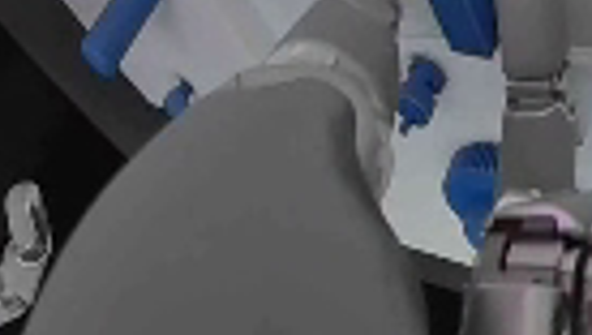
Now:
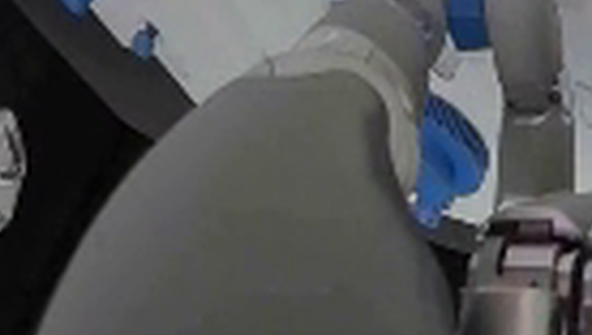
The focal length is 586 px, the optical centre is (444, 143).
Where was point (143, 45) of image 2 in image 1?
[176, 104]
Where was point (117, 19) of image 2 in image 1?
[149, 78]
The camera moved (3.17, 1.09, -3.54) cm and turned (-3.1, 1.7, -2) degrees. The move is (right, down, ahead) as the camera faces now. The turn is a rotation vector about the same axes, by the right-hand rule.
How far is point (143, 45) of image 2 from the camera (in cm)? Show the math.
In image 1: (176, 104)
Lens distortion: too large to triangulate
Depth ≈ 29.8 cm
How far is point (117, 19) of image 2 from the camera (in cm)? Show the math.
In image 1: (149, 78)
Lens distortion: too large to triangulate
Depth ≈ 31.6 cm
